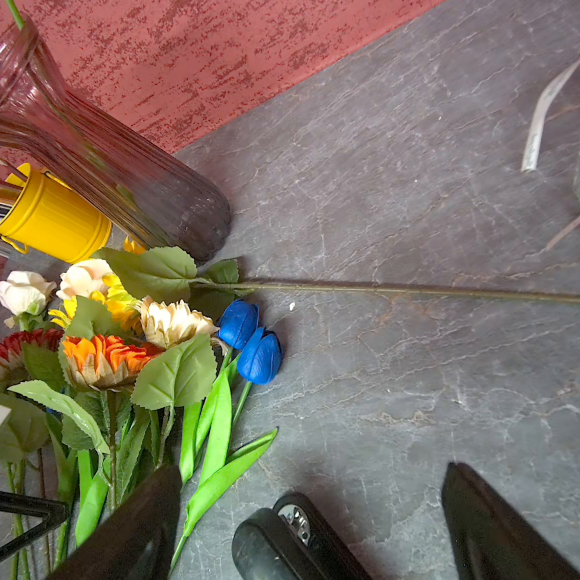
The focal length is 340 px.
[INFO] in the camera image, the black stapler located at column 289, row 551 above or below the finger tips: below
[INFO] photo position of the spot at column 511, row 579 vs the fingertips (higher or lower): lower
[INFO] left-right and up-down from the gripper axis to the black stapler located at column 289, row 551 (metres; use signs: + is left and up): 0.010, -0.116
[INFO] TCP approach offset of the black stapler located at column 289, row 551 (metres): 0.045
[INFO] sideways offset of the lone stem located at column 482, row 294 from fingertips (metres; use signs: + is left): -0.121
